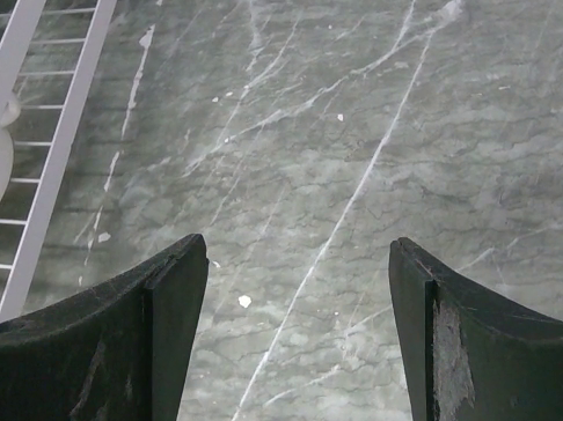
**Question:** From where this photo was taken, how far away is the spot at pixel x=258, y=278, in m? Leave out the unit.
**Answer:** 0.277

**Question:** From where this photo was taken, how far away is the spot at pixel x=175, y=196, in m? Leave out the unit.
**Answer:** 0.311

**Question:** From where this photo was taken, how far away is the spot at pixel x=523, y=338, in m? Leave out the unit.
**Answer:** 0.061

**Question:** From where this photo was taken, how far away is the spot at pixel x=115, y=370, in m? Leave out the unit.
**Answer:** 0.088

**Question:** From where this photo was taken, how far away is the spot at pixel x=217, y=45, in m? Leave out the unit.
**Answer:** 0.343

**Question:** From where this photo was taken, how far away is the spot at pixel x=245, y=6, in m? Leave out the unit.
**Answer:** 0.348

